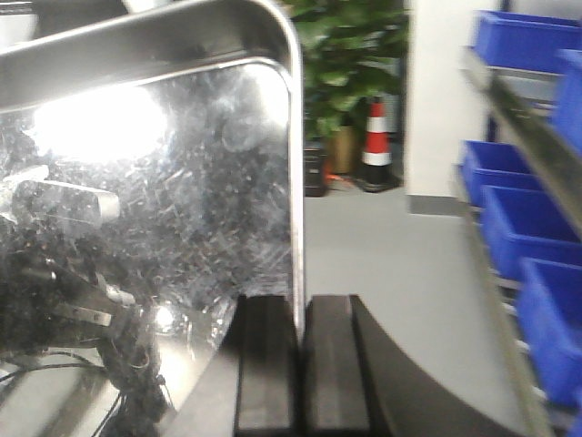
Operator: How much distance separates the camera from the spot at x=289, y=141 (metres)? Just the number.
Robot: 0.147
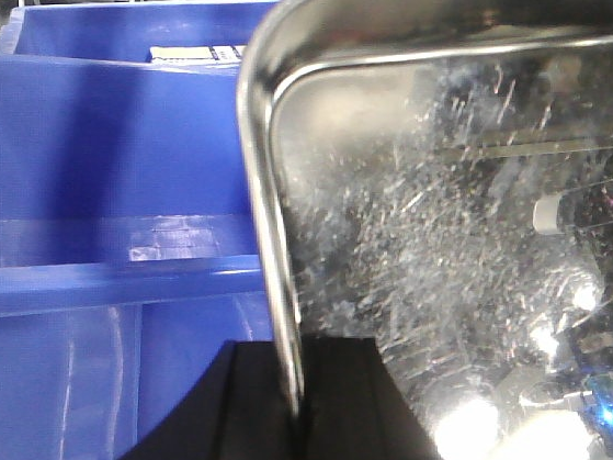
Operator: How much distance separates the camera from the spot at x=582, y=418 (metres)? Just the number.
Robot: 0.181
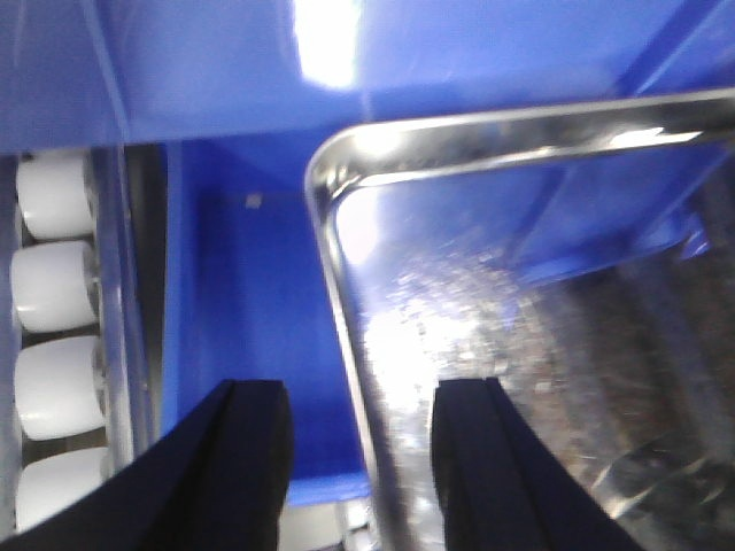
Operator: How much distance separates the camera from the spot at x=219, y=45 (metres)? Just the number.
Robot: 0.209
